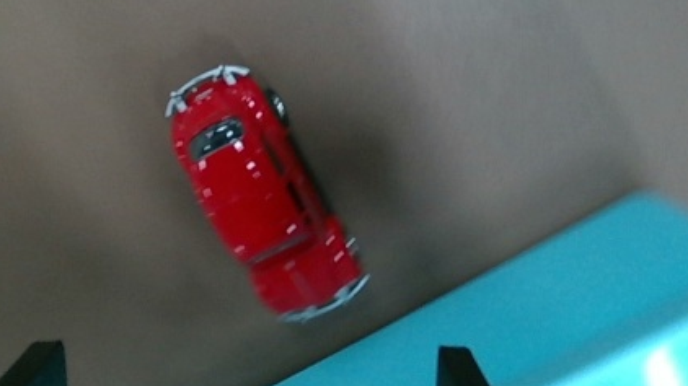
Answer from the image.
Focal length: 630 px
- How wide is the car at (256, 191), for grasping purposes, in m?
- 0.05 m
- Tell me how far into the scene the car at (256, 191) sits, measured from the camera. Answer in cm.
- 25 cm, roughly.
